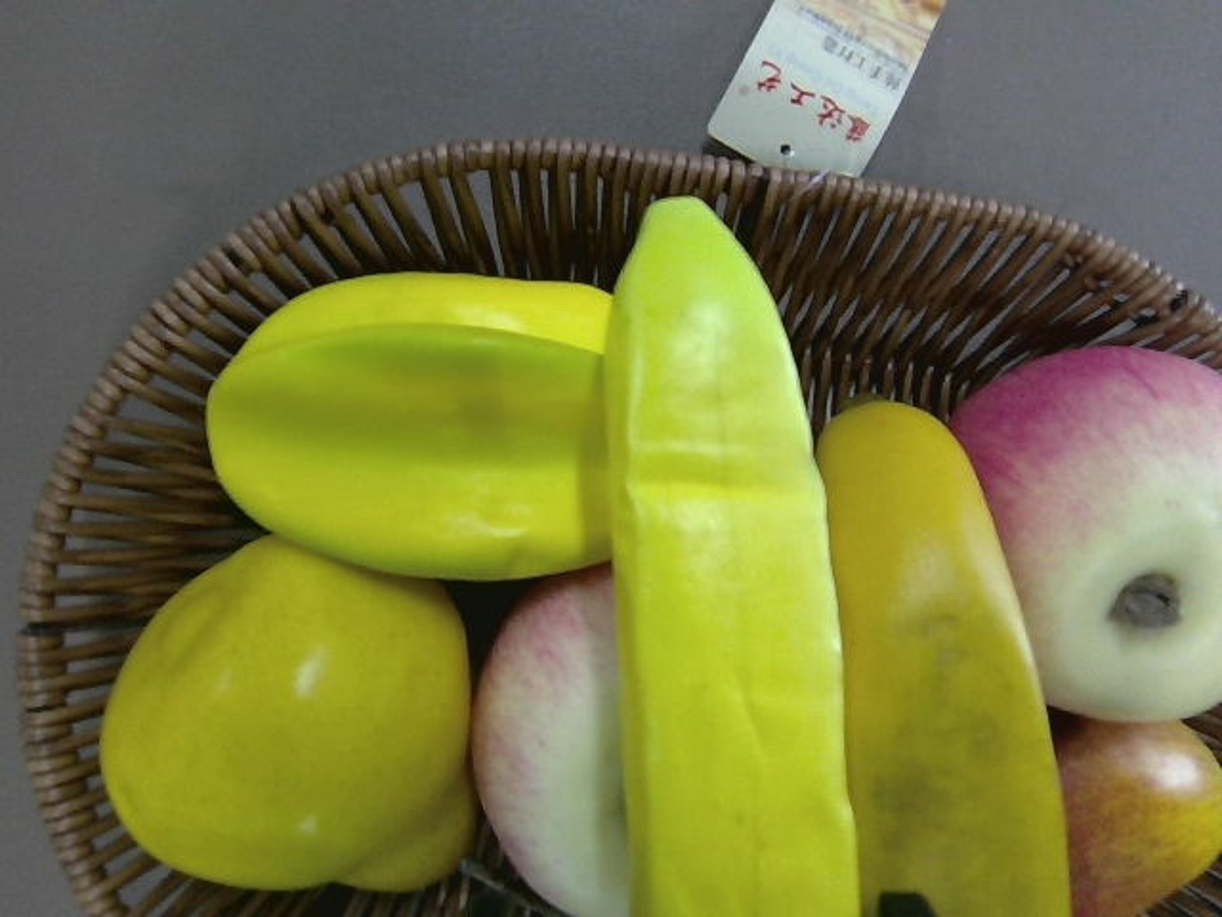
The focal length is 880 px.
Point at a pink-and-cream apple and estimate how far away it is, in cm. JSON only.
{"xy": [1093, 444], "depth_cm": 17.5}
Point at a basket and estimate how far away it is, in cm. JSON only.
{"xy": [913, 295], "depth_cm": 22.3}
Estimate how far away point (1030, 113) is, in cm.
25.1
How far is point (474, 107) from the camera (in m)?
0.236
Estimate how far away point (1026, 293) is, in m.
0.220
